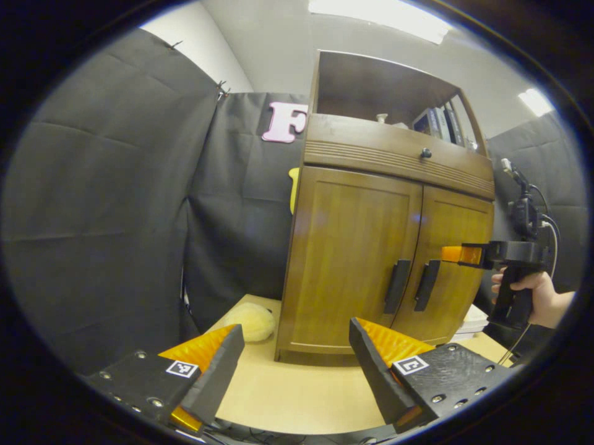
nearest pick (the spot at pixel [434, 157], the spot at pixel [252, 143]):
the spot at pixel [434, 157]
the spot at pixel [206, 194] camera range:
1.081 metres
the spot at pixel [250, 199] depth:
1.068 metres
the spot at pixel [312, 139]-to-spot at pixel [146, 137] depth gap:
0.166 metres
the spot at pixel [155, 266]–the spot at pixel [250, 199] distance:
0.659 metres
the spot at pixel [155, 266] depth:
0.771 metres
